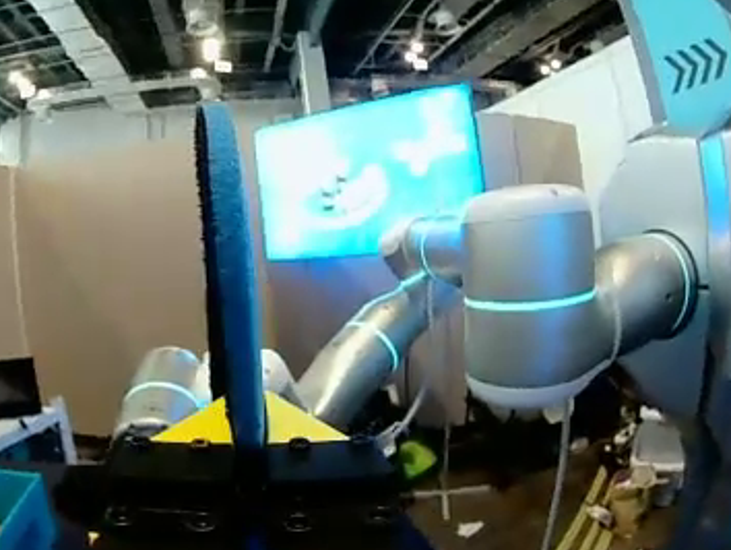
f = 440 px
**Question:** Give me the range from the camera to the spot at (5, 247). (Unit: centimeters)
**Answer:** 193.2 cm

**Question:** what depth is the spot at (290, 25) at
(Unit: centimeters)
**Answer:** 608.7 cm

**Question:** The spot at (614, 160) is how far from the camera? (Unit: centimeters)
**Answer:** 255.4 cm

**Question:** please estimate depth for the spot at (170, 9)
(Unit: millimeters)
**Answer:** 4913 mm

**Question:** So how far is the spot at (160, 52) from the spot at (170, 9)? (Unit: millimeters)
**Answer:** 1099 mm

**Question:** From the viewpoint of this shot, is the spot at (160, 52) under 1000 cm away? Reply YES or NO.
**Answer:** YES

